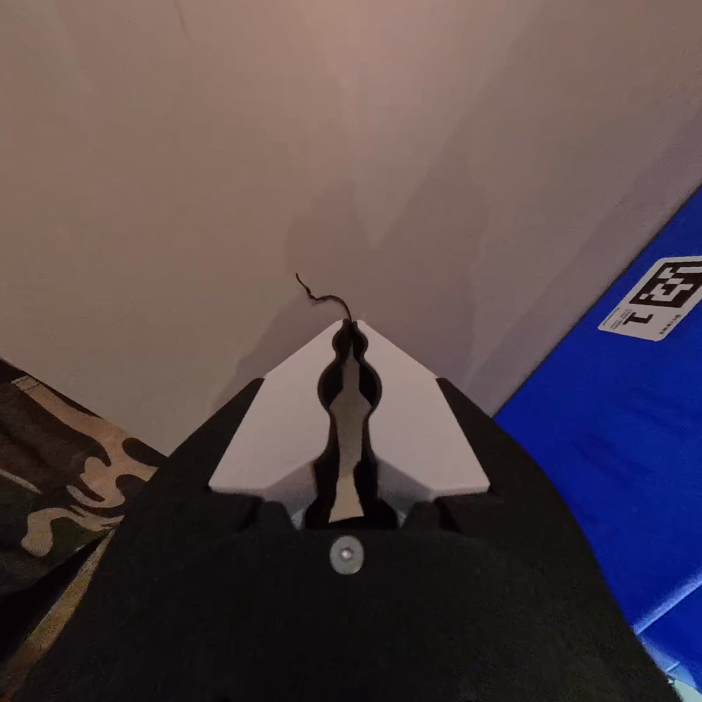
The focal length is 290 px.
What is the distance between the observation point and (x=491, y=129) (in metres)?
0.131

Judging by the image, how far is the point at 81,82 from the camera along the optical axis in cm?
11.9

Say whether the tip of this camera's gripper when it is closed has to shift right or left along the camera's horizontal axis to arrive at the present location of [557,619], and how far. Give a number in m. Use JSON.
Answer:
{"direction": "right", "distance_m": 0.029}

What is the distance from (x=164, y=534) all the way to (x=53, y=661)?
0.018 metres

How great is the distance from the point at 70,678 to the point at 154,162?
0.528 feet

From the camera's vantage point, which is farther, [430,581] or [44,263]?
[44,263]

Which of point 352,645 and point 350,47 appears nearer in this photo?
point 352,645

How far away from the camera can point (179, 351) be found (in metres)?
0.153

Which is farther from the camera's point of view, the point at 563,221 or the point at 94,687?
the point at 563,221

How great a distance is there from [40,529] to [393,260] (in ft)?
1.064

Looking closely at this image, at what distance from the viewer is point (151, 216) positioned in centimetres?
13.4

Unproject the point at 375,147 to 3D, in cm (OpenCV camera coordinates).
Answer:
(1.1, -9.0, 13.1)

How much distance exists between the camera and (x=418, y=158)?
0.437ft

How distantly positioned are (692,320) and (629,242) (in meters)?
0.059

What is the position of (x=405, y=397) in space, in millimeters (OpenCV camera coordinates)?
(16, 14, 88)

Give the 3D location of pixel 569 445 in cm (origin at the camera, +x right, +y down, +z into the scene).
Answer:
(9.3, 4.0, 12.6)

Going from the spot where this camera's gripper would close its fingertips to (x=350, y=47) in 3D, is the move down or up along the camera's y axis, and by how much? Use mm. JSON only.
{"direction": "up", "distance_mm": 109}

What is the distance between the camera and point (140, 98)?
121mm

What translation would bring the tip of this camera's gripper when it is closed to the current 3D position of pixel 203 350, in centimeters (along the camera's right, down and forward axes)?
(-7.7, 1.4, 0.1)

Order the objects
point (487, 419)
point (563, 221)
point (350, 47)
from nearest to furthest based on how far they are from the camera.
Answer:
point (487, 419) → point (350, 47) → point (563, 221)

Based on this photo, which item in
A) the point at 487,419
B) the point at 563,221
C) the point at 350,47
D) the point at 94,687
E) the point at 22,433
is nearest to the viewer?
the point at 94,687

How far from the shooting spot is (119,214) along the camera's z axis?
13.3 centimetres

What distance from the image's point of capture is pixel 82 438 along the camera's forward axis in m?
0.209

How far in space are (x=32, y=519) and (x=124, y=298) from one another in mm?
208

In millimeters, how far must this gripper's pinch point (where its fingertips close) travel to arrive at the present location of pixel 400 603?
121

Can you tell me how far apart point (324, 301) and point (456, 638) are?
0.130 metres

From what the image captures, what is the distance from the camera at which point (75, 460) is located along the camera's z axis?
8.15 inches
